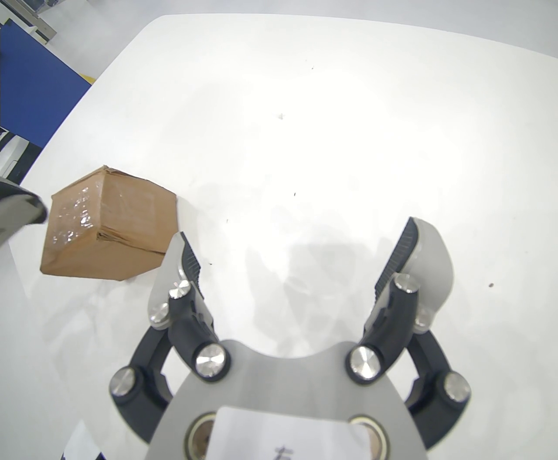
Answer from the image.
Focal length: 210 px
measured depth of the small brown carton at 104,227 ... 6.5in.
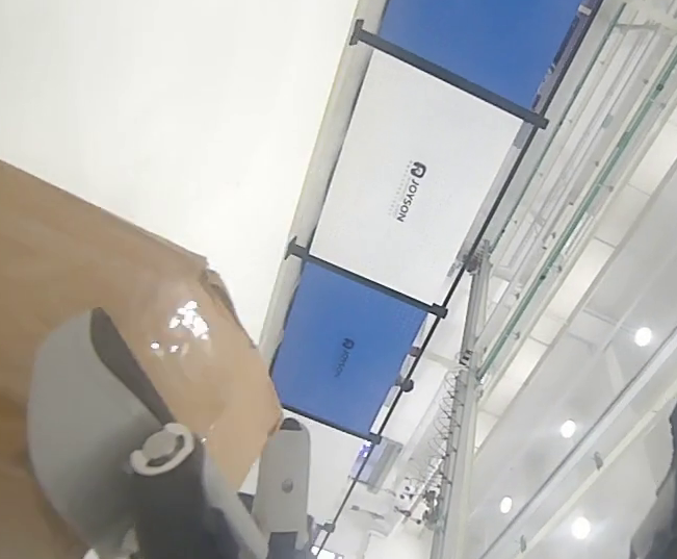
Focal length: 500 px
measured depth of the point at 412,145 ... 123.2in.
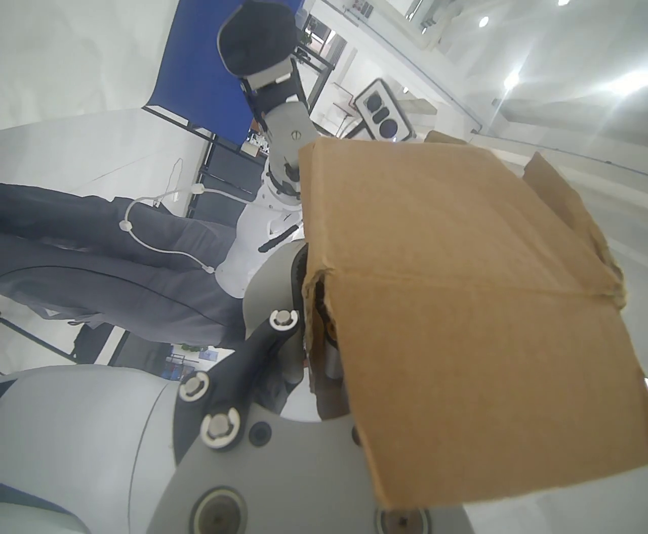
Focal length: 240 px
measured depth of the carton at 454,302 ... 2.6in.
